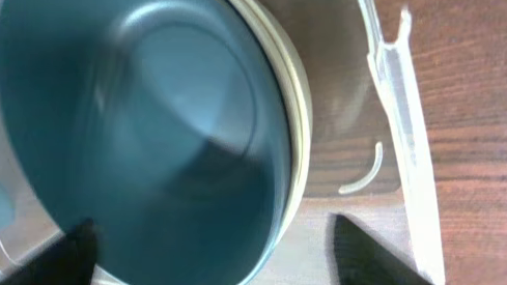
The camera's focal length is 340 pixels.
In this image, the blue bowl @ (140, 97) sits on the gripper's left.
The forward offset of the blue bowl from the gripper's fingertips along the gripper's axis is 13.2cm.
